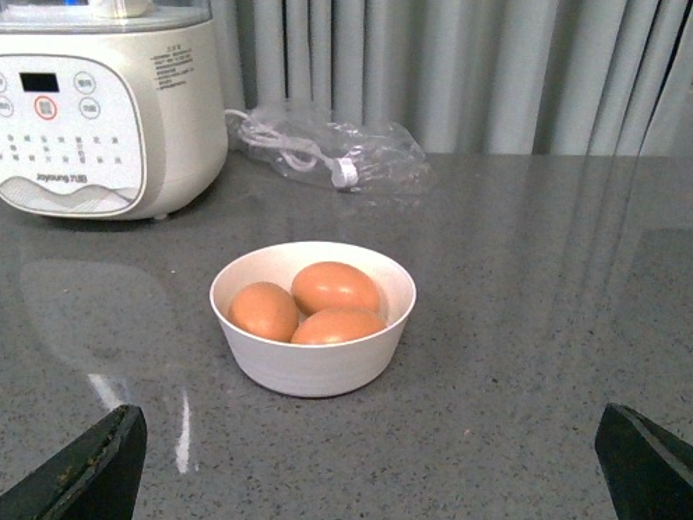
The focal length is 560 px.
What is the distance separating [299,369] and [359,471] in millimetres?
59

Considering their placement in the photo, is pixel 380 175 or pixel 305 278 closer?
pixel 305 278

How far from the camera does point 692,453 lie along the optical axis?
84mm

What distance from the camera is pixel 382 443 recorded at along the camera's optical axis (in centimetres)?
27.7

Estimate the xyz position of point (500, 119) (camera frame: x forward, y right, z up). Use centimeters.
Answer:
(73.3, 19.6, 17.8)

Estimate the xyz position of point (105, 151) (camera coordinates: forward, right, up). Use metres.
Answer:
(0.446, -0.196, 0.088)

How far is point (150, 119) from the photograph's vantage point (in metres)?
0.45

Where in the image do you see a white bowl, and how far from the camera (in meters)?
(315, 359), 0.279 meters

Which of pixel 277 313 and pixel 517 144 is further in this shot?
pixel 517 144

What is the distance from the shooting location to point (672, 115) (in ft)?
2.36

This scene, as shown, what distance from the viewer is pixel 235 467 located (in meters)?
0.26

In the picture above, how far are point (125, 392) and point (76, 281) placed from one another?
0.497ft

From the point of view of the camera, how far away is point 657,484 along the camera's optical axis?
0.279 ft

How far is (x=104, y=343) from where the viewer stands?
34.7cm

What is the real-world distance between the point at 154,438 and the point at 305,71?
52.5cm

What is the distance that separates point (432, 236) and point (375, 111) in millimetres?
270

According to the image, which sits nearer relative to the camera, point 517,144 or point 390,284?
point 390,284

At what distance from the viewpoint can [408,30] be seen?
0.69m
